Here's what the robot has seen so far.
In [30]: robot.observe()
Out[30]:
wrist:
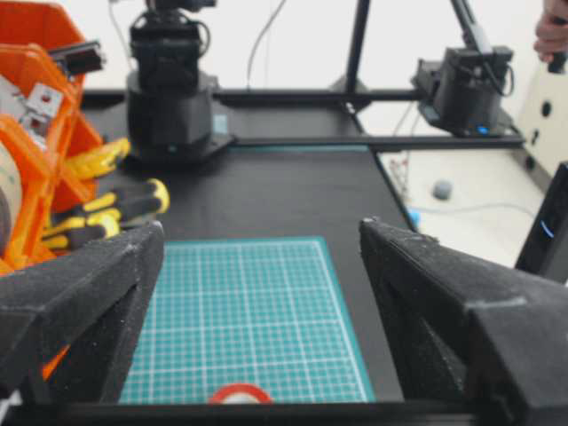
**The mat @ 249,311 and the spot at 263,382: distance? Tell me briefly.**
Somewhere around 9.2 cm.

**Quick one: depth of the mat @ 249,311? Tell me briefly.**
Around 60.9 cm.

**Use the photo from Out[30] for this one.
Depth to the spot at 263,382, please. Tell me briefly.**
Roughly 53.7 cm from the viewpoint.

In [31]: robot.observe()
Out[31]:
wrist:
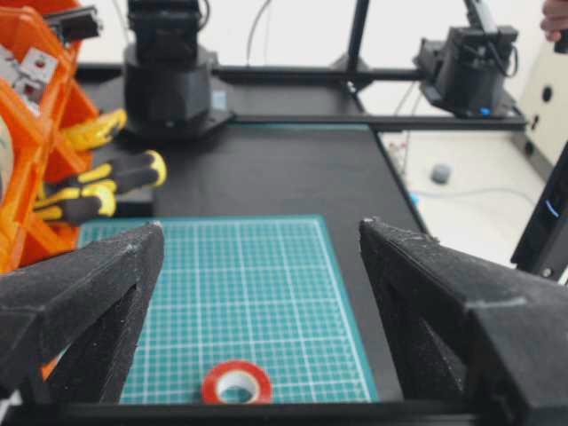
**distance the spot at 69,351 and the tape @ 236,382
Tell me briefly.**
Estimated: 39.4 cm.

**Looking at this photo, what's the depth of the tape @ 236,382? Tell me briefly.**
50.4 cm from the camera.

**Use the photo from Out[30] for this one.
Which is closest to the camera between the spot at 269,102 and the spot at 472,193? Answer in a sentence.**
It looks like the spot at 269,102 is nearer.

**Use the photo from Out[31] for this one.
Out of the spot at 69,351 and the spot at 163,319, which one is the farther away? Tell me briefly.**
The spot at 163,319, I'd say.

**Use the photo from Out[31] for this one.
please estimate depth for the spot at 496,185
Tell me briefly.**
Somewhere near 217.8 cm.

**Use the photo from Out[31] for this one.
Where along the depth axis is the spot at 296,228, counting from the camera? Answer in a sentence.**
I'd say 68.7 cm.

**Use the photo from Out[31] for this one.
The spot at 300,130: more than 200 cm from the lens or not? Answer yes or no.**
no

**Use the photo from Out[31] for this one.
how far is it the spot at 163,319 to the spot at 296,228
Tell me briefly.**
approx 20.6 cm

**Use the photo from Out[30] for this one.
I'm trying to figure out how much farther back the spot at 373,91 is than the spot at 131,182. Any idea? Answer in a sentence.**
It's 25.7 cm deeper.

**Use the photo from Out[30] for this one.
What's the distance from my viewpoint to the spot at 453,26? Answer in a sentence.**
That's 212.9 cm.

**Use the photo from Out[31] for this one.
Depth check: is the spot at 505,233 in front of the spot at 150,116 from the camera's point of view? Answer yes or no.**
no

